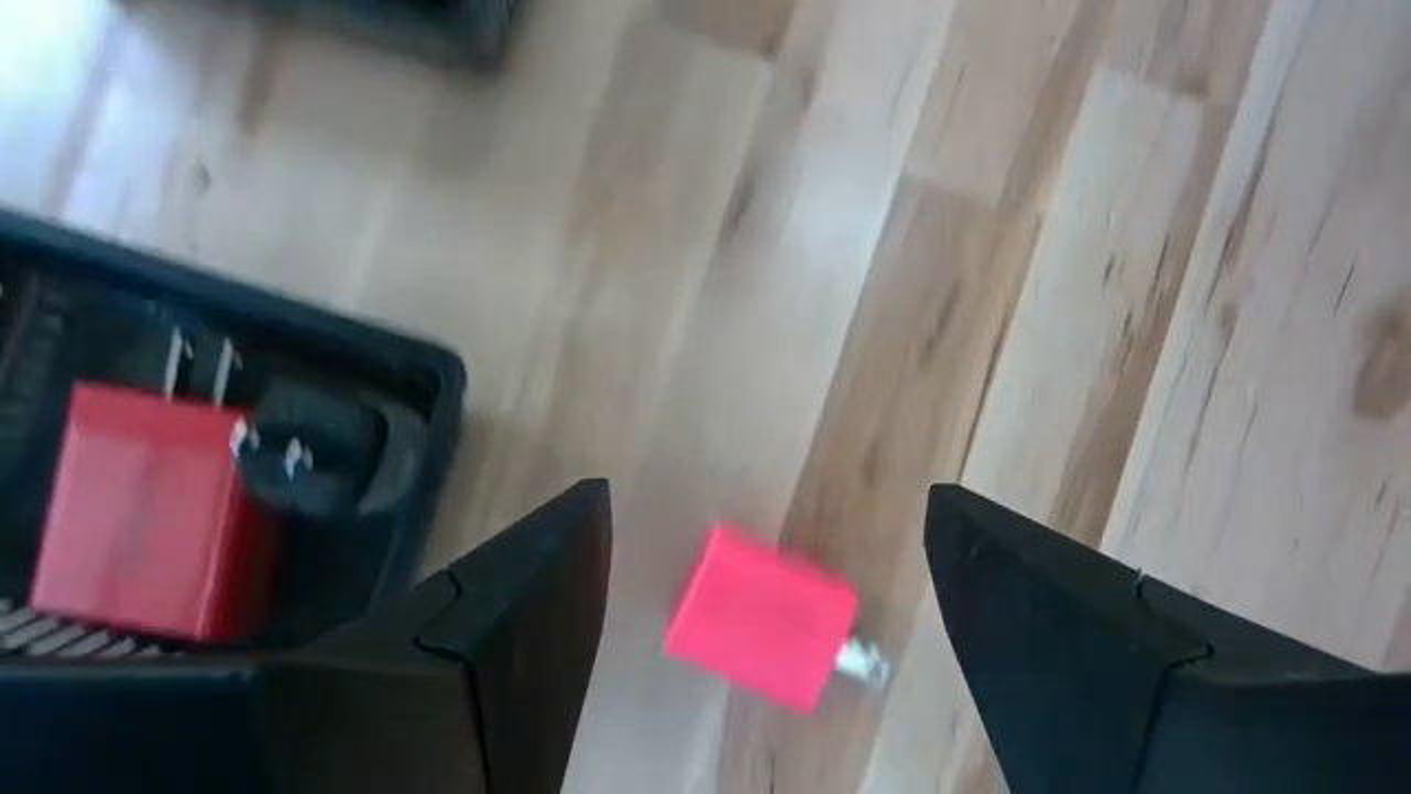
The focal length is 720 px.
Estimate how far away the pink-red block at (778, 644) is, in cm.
16.9
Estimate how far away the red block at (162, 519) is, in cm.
17.4
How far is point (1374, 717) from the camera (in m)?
0.042
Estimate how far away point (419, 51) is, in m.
0.204
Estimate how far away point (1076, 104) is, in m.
0.206
